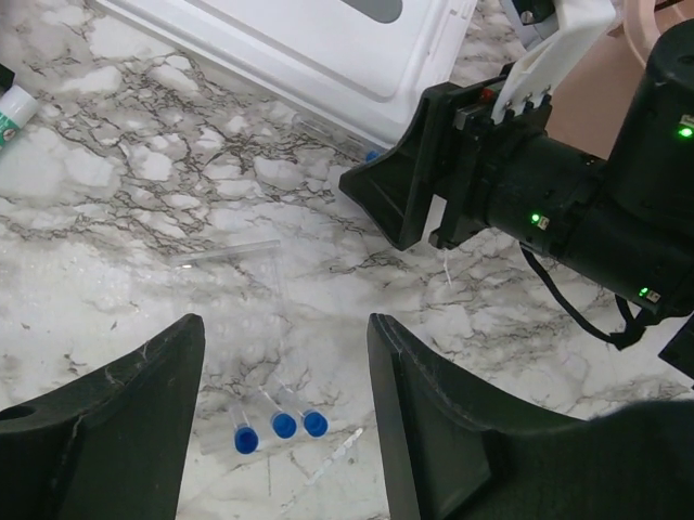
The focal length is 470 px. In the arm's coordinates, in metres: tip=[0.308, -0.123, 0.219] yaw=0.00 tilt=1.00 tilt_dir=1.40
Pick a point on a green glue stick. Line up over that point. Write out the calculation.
Green glue stick: at (8, 116)
Going straight down, the gripper lands at: (225, 318)
Gap right in the image ≈ -0.144 m
Gap up in the image ≈ 0.129 m
Image right, in the arm's axes = (cos(yaw), sin(yaw)) = (cos(0.00), sin(0.00)) = (1.000, 0.000)
Image up, in the arm's axes = (-sin(yaw), cos(yaw)) = (0.000, 1.000)
Move = gap right · image right + gap up · image up = -0.144 · (1.000, 0.000) + 0.129 · (0.000, 1.000) = (-0.144, 0.129) m
New position = tip + move = (0.308, -0.123) + (-0.144, 0.129) = (0.164, 0.006) m
Length of the move = √((-0.144)² + 0.129²) = 0.193 m
Lined up already (within 0.02 m)? 0.193 ≥ 0.02, so no
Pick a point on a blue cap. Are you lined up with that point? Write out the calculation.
Blue cap: at (244, 438)
Going straight down, the gripper lands at: (225, 318)
Gap right in the image ≈ 0.003 m
Gap up in the image ≈ -0.066 m
Image right, in the arm's axes = (cos(yaw), sin(yaw)) = (cos(0.00), sin(0.00)) = (1.000, 0.000)
Image up, in the arm's axes = (-sin(yaw), cos(yaw)) = (0.000, 1.000)
Move = gap right · image right + gap up · image up = 0.003 · (1.000, 0.000) + (-0.066) · (0.000, 1.000) = (0.003, -0.066) m
New position = tip + move = (0.308, -0.123) + (0.003, -0.066) = (0.311, -0.189) m
Length of the move = √(0.003² + (-0.066)²) = 0.066 m
Lined up (within 0.02 m)? 0.066 ≥ 0.02, so no
